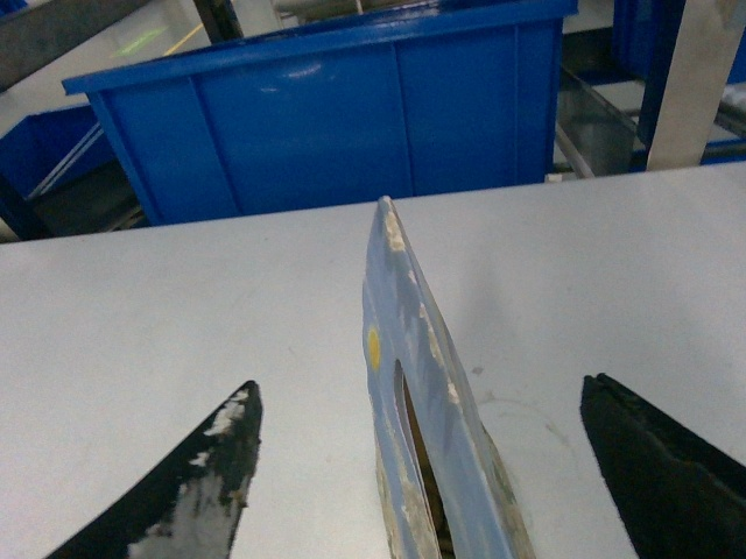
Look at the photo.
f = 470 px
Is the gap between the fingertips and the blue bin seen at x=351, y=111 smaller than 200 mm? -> nope
